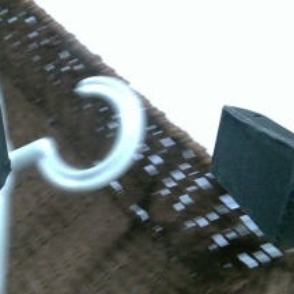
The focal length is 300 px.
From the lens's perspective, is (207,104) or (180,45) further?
(180,45)

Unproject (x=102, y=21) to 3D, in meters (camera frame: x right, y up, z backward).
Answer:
(-0.055, 0.155, -0.361)

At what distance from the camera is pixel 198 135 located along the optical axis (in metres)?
0.308

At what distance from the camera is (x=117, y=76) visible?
0.539ft

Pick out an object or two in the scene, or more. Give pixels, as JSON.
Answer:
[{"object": "hook", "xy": [131, 132]}]

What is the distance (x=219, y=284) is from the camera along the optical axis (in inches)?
8.00

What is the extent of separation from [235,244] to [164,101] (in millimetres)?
181

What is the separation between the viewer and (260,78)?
0.376 metres

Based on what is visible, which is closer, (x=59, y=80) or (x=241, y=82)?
(x=59, y=80)

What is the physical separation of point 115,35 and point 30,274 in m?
0.274

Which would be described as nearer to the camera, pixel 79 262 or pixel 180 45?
pixel 79 262

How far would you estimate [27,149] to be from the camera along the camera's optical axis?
17.0 centimetres

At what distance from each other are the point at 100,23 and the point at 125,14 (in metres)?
0.040

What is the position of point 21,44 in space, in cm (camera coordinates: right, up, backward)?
(-9.9, 8.2, -22.0)

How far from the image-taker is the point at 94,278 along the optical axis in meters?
0.213

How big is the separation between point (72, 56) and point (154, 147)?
0.249 ft

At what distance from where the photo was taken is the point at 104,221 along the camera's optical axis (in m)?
0.236

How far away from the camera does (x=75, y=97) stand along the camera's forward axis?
20.9cm
